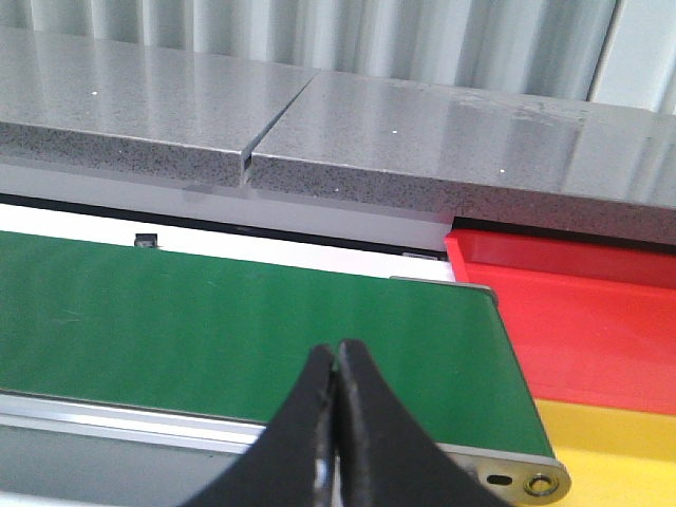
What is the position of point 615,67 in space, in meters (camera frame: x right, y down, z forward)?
(0.529, -0.328, 0.990)

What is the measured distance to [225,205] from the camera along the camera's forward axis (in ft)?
1.899

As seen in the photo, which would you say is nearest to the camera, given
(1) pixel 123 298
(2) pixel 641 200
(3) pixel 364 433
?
(3) pixel 364 433

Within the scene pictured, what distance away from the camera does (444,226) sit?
56.0cm

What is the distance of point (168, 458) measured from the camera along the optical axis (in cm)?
25.9

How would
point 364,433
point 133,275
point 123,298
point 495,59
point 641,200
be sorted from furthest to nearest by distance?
point 495,59 → point 641,200 → point 133,275 → point 123,298 → point 364,433

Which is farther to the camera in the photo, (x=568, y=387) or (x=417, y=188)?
(x=417, y=188)

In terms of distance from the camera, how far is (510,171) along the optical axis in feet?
1.856

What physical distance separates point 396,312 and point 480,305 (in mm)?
62

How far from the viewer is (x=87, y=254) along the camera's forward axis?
36.9 centimetres

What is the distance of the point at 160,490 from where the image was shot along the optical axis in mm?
272

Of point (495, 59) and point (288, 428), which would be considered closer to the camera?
point (288, 428)

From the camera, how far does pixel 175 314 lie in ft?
1.040

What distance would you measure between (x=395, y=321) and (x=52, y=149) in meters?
0.407

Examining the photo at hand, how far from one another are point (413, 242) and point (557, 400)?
0.264m

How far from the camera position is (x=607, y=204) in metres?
0.515

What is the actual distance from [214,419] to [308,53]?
36.41 inches

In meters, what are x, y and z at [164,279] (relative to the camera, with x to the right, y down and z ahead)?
(-0.114, 0.026, 0.350)

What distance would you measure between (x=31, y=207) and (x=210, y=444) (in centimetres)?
46.0

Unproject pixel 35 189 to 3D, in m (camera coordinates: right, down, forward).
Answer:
(-0.323, -0.056, 0.567)

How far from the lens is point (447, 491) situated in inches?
2.48

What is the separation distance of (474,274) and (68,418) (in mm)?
405
